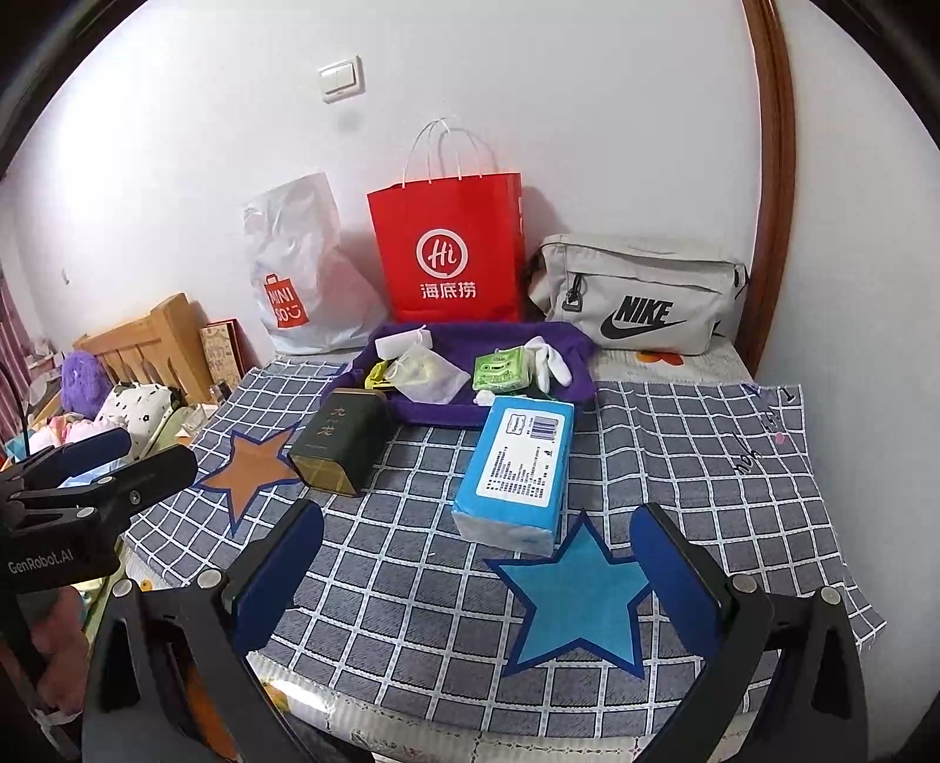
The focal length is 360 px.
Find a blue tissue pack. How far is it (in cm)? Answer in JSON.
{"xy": [510, 493], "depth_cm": 30.3}
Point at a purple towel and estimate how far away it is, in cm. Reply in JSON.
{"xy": [462, 343], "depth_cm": 59.7}
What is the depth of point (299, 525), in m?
0.092
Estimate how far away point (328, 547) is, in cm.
32.9
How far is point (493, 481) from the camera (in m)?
0.314
